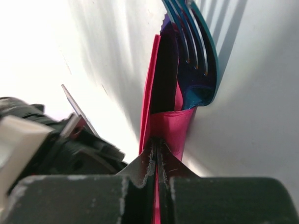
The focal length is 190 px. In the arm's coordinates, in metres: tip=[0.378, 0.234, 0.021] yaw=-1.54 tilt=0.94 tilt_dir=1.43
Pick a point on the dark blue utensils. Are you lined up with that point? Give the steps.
Dark blue utensils: pixel (194, 58)
Spot straight below the gripper: (167, 134)
Offset right in the image ≈ 0.023 m
Offset up in the image ≈ 0.074 m
Image right, in the arm's axes = (cos(yaw), sin(yaw)) = (cos(-1.54), sin(-1.54)) = (0.031, -1.000)
Image up, in the arm's axes = (-sin(yaw), cos(yaw)) = (1.000, 0.031)
Move = offset right · image right + offset up · image up = 0.023 · (0.031, -1.000) + 0.074 · (1.000, 0.031) = (0.075, -0.021) m
New position = tip + move = (0.378, 0.234) + (0.075, -0.021) = (0.453, 0.213) m
Length of the move = √(0.075² + (-0.021)²) = 0.078 m
Lined up (within 0.02 m)? 0.078 ≥ 0.02, so no
